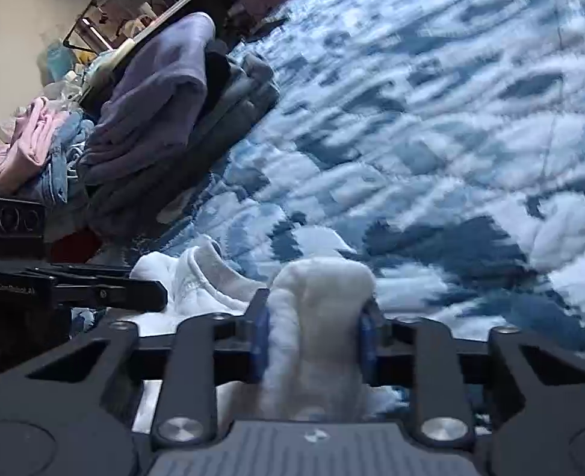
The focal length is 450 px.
depth check: pixel x=514, y=340 vs pixel x=404, y=123, which is farther
Answer: Pixel x=404, y=123
Which is nearer to us in this shot, pixel x=236, y=449 or pixel x=154, y=68?
Answer: Pixel x=236, y=449
In the actual world, pixel x=467, y=23 is how far from pixel x=35, y=35?
Answer: 1.989 m
Pixel x=470, y=68 or pixel x=35, y=35: which one is farther away from the camera?
Answer: Pixel x=35, y=35
How far into the scene is pixel x=467, y=23, counting from the camera?
Answer: 0.275 m
